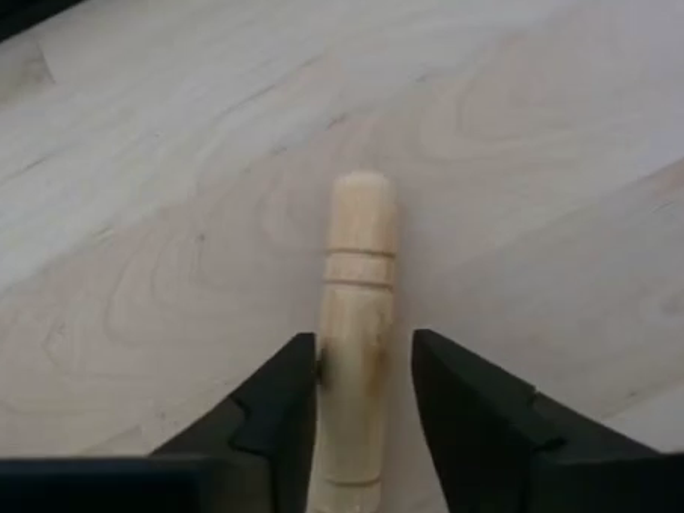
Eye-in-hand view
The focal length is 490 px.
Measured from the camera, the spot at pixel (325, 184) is 0.123 metres away.
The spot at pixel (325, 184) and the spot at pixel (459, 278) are 0.040 metres apart.
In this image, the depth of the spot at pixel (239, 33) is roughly 0.128 metres.
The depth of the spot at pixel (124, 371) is 0.118 metres.
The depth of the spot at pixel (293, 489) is 0.073 metres.
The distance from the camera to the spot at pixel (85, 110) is 0.126 metres.
